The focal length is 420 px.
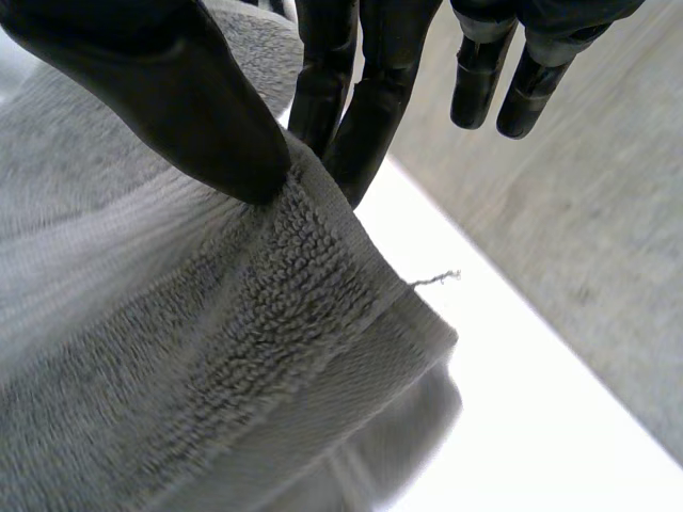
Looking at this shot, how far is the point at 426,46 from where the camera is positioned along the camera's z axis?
31.58 inches

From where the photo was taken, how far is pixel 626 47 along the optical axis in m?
0.584

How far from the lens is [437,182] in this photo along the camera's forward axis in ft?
2.618

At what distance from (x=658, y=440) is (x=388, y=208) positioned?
495mm

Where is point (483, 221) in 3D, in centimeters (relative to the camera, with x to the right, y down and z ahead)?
(25.6, -5.5, 73.7)

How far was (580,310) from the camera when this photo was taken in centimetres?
63.5

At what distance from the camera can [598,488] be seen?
0.426 m

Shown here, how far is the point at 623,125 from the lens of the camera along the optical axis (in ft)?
1.932

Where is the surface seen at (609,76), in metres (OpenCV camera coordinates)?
(0.391, -0.254, 0.598)

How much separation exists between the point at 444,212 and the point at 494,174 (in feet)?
0.373

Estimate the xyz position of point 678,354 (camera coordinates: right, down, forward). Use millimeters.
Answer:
(455, 137, 556)

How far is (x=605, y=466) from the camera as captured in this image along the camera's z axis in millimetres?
461

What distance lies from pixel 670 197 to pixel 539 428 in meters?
0.364

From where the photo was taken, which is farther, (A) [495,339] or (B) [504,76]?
(B) [504,76]

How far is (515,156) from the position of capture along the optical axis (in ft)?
2.280

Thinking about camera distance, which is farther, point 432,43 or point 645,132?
point 432,43

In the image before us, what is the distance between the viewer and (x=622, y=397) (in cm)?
60.1

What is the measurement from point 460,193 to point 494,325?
0.289 metres

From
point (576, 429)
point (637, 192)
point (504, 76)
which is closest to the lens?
point (576, 429)

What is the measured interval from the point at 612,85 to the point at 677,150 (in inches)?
5.02

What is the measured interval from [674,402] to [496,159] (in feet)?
1.423

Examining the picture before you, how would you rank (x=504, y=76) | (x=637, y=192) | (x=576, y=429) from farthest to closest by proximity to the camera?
1. (x=504, y=76)
2. (x=637, y=192)
3. (x=576, y=429)

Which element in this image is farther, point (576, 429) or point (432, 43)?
point (432, 43)
